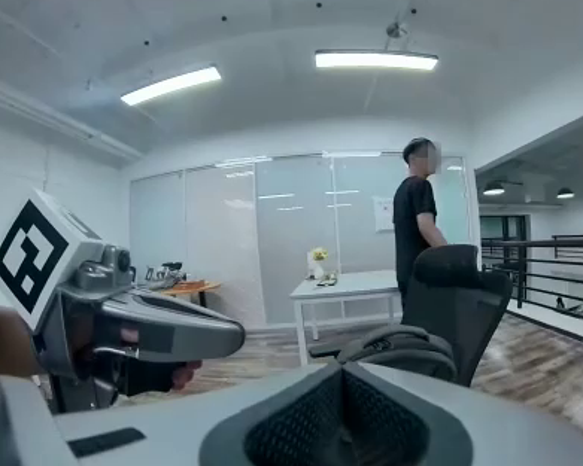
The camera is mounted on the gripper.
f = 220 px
From the camera's viewpoint, is the bag at <403, 356> closer in than the point at <287, 341>? yes
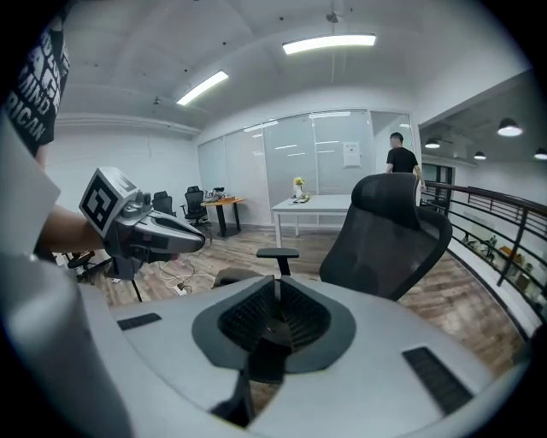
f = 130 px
From the camera's viewpoint, is the point at <272, 222> closer in than the point at <170, 265>? no
